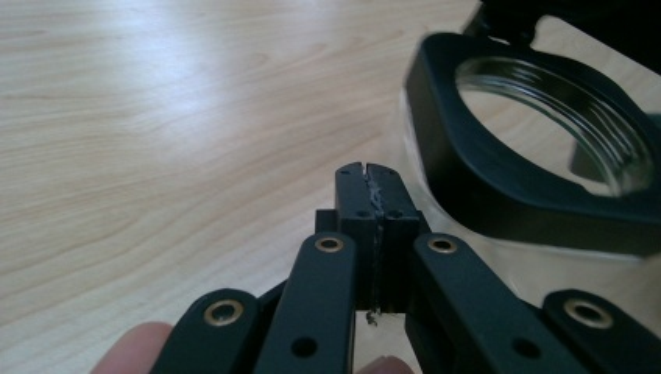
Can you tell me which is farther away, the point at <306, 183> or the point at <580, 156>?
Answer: the point at <306, 183>
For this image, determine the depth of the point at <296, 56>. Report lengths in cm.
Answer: approx. 23.6 centimeters
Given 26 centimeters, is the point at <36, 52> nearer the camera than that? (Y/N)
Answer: Y
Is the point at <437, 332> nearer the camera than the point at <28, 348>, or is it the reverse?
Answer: the point at <437, 332>
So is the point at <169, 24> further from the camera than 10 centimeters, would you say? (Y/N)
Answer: Y
